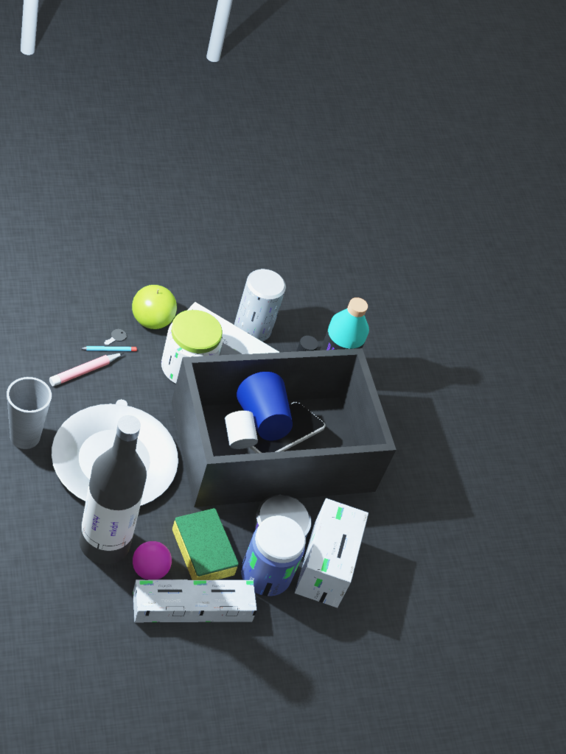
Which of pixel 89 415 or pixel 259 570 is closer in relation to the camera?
pixel 259 570

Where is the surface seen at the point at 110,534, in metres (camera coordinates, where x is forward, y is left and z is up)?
(1.782, 0.243, -0.222)

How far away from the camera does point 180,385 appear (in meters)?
1.983

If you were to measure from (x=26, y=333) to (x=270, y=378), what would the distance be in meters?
0.416

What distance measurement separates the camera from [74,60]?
99.41 inches

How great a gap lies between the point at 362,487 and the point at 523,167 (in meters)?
0.940

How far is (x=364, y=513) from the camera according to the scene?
190.4cm

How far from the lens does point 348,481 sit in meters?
1.985

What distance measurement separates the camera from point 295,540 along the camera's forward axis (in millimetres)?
1810

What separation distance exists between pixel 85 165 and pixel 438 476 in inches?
34.60

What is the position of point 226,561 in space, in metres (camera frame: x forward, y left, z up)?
(1.856, 0.083, -0.271)

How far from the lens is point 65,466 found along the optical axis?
1.923 meters

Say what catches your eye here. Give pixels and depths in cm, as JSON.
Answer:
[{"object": "jar", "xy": [190, 339], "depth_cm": 200.9}, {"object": "box", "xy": [194, 601], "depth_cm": 180.3}]

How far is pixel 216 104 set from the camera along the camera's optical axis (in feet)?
8.312

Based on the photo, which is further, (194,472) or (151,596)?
(194,472)

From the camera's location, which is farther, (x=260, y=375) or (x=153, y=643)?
(x=260, y=375)

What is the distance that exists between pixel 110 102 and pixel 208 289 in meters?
0.500

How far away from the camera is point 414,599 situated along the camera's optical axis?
1.925 m
